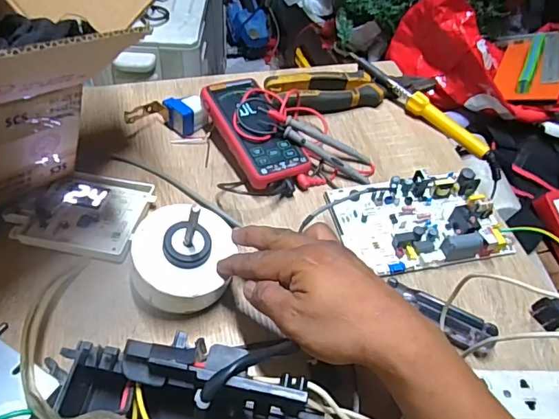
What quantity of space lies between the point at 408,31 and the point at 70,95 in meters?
0.854

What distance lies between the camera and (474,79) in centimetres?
98.9

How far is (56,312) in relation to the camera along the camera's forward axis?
0.423 m

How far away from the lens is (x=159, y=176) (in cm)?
53.5

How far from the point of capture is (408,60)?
3.615 ft

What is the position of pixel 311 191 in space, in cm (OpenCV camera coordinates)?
(3.5, -2.0, 53.3)

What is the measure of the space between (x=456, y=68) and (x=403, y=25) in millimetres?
168

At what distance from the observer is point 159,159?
0.551 m

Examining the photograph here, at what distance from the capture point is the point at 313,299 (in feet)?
1.066

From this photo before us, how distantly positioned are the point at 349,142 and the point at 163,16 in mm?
719

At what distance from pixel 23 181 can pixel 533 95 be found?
3.138 ft

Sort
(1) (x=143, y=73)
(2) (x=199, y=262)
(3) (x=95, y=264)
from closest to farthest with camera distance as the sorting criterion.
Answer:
(2) (x=199, y=262), (3) (x=95, y=264), (1) (x=143, y=73)

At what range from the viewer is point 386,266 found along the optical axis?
1.526 ft

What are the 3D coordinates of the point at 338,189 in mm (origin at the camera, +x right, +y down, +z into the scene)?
(66, -22, 532)

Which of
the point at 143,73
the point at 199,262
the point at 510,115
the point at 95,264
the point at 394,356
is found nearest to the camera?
the point at 394,356

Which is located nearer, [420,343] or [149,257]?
[420,343]

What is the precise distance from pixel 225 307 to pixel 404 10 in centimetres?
93.8

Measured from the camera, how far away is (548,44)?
108.1 centimetres

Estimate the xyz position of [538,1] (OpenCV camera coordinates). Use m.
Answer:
(0.659, -0.530, 1.215)

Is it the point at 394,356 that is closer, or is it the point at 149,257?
the point at 394,356

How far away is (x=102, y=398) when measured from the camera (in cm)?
34.8

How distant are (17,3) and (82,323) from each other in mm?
299

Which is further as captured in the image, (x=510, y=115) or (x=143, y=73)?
(x=143, y=73)
